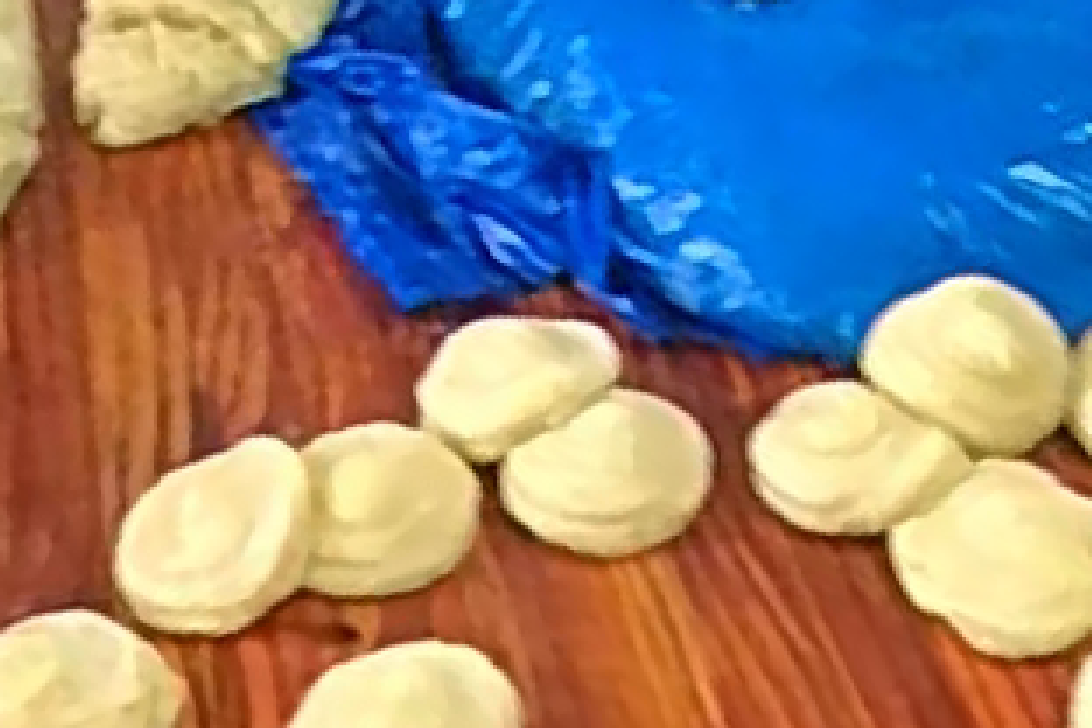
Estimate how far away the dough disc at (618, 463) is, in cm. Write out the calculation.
Endpoints: (498, 472), (714, 472)
Actual size ≈ 8.6 cm
Apparent size = 714 - 498 = 216 px
Focal length ≈ 1950 px
Distance = focal length * actual size / apparent size = 1950 * 8.6 / 216 = 77.6 cm
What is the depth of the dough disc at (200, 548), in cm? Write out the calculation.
Endpoints: (116, 536), (312, 535)
Actual size ≈ 7.5 cm
Apparent size = sqrt((312 - 116)^2 + (536 - 535)^2) = 196 px
Distance = focal length * actual size / apparent size = 1950 * 7.5 / 196 = 74.6 cm
